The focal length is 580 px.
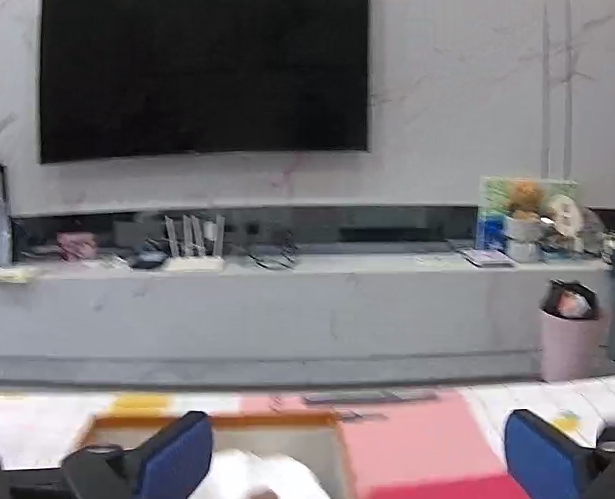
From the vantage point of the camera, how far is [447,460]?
56.4 centimetres

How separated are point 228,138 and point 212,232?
332 millimetres

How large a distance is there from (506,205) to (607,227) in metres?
0.468

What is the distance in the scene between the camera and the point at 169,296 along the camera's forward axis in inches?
72.40

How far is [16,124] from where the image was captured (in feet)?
6.426

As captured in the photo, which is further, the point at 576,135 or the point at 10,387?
the point at 576,135

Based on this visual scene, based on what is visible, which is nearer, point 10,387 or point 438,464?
point 438,464

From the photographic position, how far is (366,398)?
2.326ft

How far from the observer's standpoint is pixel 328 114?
6.191 ft

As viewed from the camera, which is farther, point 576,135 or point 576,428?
point 576,135

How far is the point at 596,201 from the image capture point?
204.1 cm

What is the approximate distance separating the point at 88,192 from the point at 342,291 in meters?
1.008

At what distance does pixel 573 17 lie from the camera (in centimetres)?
189.8

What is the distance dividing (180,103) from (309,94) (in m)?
0.435

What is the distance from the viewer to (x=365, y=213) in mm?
2059

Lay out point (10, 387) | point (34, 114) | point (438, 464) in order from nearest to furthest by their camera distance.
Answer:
point (438, 464) < point (10, 387) < point (34, 114)

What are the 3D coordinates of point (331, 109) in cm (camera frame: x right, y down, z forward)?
(7.5, -46.6, 188.2)

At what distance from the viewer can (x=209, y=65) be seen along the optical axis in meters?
1.848

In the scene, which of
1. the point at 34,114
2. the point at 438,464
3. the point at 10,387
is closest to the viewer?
the point at 438,464

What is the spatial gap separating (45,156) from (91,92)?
0.285 metres

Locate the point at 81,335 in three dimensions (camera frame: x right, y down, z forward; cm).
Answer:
(-77.8, 28.5, 186.0)

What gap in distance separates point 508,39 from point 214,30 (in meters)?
1.043

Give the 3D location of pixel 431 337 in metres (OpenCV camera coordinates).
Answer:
(0.410, 0.290, 1.869)
